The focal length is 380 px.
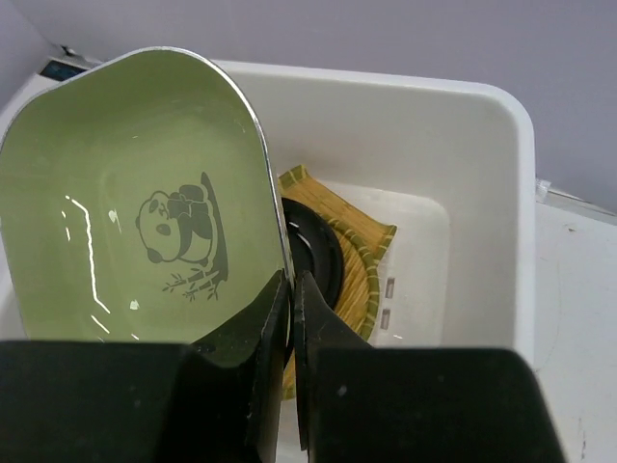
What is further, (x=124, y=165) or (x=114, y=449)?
(x=124, y=165)

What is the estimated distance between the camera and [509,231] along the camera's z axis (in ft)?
0.82

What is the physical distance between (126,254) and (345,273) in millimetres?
191

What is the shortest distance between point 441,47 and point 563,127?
0.14 meters

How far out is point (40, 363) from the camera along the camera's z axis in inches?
1.29

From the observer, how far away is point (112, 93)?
164mm

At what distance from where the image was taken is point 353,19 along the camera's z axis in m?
0.35

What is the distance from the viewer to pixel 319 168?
41.1 centimetres

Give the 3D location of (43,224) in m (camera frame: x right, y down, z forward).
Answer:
(-0.129, -0.006, 0.182)

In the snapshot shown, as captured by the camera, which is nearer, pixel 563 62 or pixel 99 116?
pixel 99 116

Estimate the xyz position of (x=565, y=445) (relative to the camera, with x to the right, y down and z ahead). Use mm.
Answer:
(226, 183, 328)

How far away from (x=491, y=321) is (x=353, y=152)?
0.20m

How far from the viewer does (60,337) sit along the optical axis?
0.18 meters

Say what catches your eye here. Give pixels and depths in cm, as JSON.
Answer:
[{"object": "woven bamboo tray", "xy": [362, 260], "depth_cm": 33.6}, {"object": "white plastic bin", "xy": [453, 146], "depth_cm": 32.2}, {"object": "glossy black plate", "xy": [324, 253], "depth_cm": 33.0}]

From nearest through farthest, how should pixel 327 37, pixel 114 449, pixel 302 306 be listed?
pixel 114 449, pixel 302 306, pixel 327 37

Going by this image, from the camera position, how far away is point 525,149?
0.26m

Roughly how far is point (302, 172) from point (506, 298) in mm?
239

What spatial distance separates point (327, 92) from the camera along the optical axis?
31.0cm
